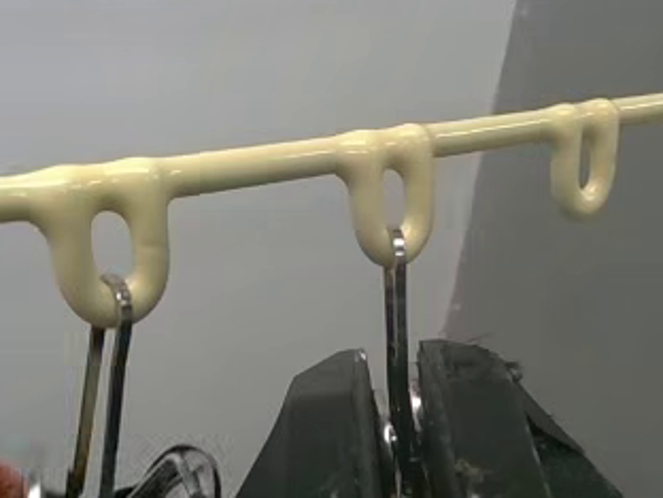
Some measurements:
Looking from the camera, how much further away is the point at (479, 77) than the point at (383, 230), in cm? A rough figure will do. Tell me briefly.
Around 80 centimetres deeper.
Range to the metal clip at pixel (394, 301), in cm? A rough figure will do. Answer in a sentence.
That's 12 centimetres.
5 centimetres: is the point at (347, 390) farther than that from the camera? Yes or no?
yes
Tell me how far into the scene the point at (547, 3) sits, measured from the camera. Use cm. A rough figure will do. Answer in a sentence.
I'd say 86 centimetres.
